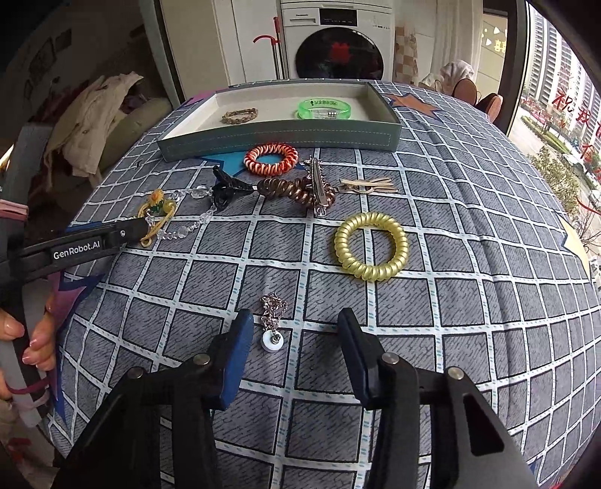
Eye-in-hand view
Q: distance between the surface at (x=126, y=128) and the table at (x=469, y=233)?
The actual distance between the surface at (x=126, y=128) and the table at (x=469, y=233) is close to 47.0 inches.

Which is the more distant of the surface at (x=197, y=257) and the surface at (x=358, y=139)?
From the camera's viewpoint, the farther of the surface at (x=197, y=257) and the surface at (x=358, y=139) is the surface at (x=358, y=139).

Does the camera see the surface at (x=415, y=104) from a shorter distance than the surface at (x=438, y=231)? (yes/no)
no

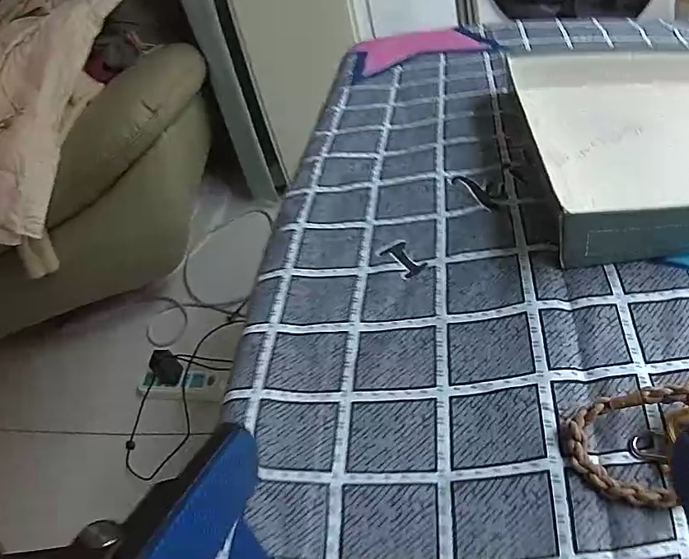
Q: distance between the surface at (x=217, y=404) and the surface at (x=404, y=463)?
The actual distance between the surface at (x=217, y=404) and the surface at (x=404, y=463) is close to 31.8 inches.

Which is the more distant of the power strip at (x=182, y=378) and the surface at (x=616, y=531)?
From the camera's viewpoint, the farther of the power strip at (x=182, y=378) and the surface at (x=616, y=531) is the power strip at (x=182, y=378).

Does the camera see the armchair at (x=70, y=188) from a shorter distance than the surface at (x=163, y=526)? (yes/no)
no

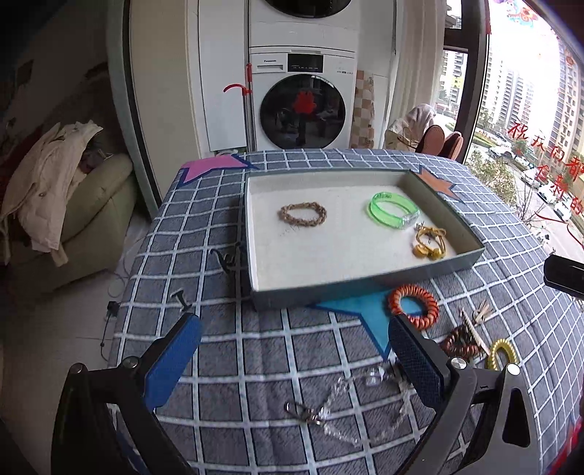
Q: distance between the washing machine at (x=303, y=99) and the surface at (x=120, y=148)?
The actual distance between the washing machine at (x=303, y=99) and the surface at (x=120, y=148) is close to 39.4 inches.

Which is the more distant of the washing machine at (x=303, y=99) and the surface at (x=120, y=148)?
From the camera's viewpoint, the farther of the washing machine at (x=303, y=99) and the surface at (x=120, y=148) is the washing machine at (x=303, y=99).

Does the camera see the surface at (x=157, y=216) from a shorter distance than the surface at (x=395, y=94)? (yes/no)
yes

